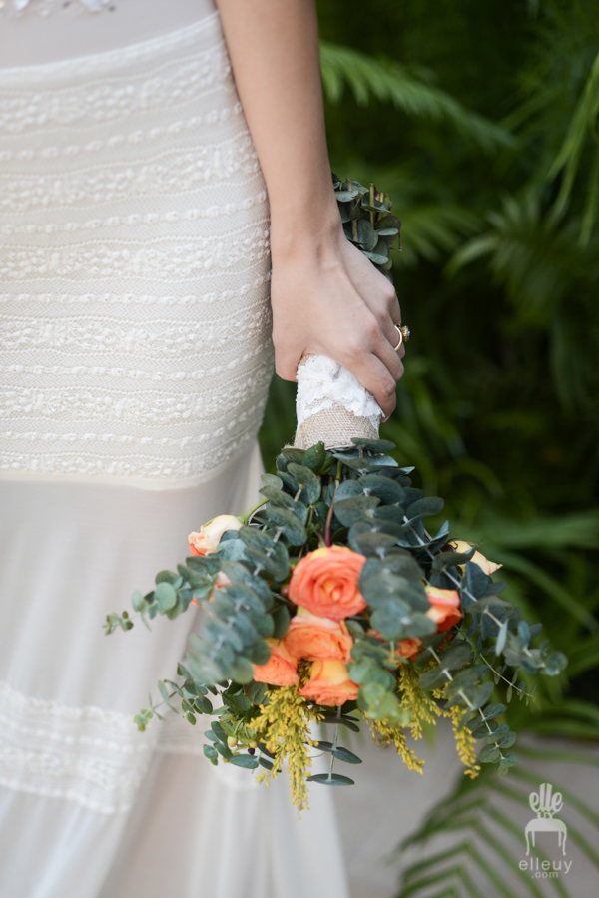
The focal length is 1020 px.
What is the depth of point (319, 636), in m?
0.629
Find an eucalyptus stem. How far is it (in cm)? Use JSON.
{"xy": [467, 701], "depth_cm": 64.0}
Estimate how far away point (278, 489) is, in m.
0.685
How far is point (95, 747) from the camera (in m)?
0.963
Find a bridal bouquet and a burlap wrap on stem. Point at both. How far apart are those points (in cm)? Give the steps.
Bridal bouquet: pixel (340, 599), depth ≈ 61.6 cm
Burlap wrap on stem: pixel (336, 411), depth ≈ 75.1 cm
Gap across the image ≈ 11.9 cm
Depth gap = 75.1 - 61.6 = 13.5 cm
Straight-line distance = sqrt(gap across the image^2 + depth gap^2) = sqrt(11.9^2 + 13.5^2) = 18.0 cm
